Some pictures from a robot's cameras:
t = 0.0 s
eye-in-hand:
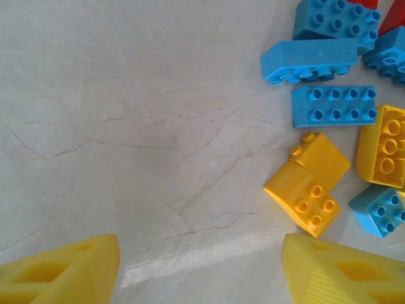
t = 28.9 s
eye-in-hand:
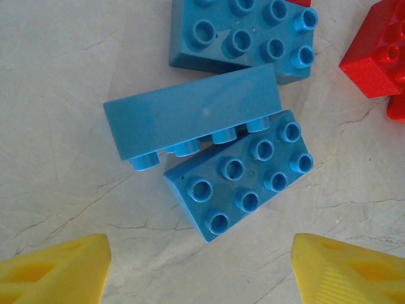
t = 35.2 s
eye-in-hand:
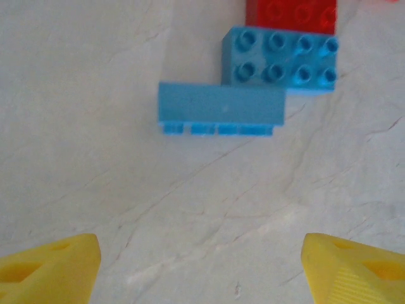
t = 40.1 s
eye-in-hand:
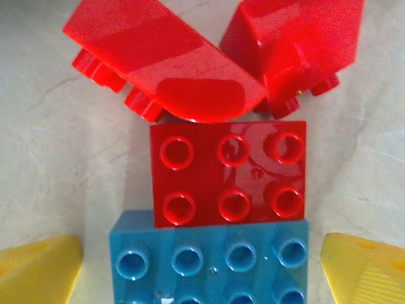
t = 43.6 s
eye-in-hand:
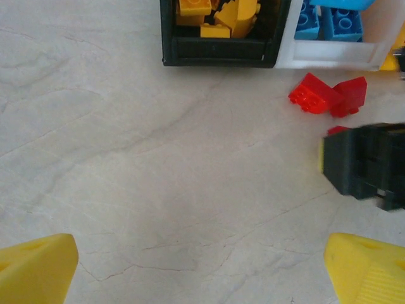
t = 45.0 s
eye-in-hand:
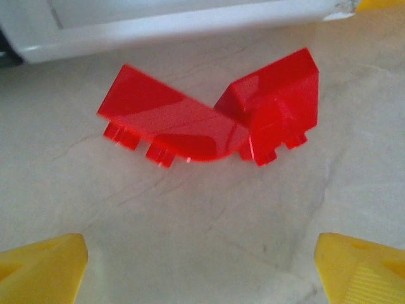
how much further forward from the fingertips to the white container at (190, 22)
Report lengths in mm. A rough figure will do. 23
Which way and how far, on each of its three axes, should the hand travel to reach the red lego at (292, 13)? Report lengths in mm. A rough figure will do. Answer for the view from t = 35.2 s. 51 right; 82 up; 87 forward
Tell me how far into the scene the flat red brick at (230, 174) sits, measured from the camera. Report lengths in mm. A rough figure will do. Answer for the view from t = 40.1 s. 74
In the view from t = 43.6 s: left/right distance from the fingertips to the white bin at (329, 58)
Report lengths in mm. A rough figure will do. 140 right
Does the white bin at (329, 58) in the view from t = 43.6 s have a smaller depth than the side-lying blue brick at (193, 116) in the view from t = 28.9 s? No
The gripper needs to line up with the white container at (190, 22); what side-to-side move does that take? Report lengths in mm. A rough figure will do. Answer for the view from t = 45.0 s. 4 left
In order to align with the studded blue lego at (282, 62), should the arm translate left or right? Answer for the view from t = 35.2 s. right
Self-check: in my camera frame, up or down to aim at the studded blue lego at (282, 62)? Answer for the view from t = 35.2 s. up
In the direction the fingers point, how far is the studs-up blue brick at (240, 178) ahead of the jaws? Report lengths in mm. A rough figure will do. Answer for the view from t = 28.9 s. 22
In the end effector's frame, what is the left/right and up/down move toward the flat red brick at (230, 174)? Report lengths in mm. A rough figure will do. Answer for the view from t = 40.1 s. 9 right; 34 up
